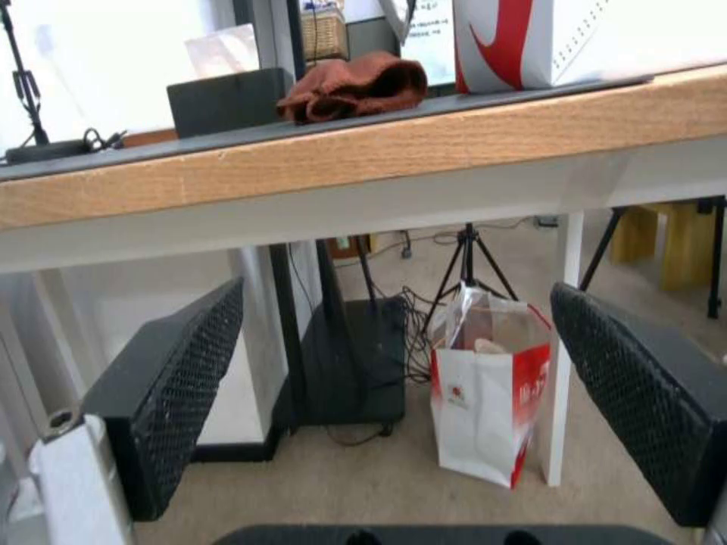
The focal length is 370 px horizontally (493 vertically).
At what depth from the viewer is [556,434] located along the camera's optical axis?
2.961ft

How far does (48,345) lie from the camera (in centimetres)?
99.6

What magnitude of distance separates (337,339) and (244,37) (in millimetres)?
916

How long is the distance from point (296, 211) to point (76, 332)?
1078 millimetres

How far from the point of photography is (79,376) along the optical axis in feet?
3.318

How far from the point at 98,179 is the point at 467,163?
8.74 inches

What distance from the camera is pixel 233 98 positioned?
712 mm

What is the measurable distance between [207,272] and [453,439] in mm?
724

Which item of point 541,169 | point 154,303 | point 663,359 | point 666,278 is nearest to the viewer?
point 663,359

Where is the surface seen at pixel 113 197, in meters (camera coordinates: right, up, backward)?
(-0.156, 0.037, -0.228)

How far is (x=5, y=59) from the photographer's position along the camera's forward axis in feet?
2.997

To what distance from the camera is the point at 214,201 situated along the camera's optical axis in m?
0.222

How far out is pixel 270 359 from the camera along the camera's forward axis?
3.902 feet

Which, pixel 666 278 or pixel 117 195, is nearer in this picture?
pixel 117 195

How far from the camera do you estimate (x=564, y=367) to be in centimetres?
86.5

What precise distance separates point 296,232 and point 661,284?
188.1cm

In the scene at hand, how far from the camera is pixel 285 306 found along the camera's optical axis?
112.9 cm

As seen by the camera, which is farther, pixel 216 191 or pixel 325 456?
pixel 325 456

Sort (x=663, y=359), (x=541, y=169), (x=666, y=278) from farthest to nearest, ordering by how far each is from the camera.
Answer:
1. (x=666, y=278)
2. (x=541, y=169)
3. (x=663, y=359)

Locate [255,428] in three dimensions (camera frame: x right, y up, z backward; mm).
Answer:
(-330, -343, -1109)

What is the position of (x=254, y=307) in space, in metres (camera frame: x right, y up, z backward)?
(-0.327, -0.070, -1.094)

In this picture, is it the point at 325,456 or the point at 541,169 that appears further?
the point at 325,456

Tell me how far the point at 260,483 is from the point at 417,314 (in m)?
0.796
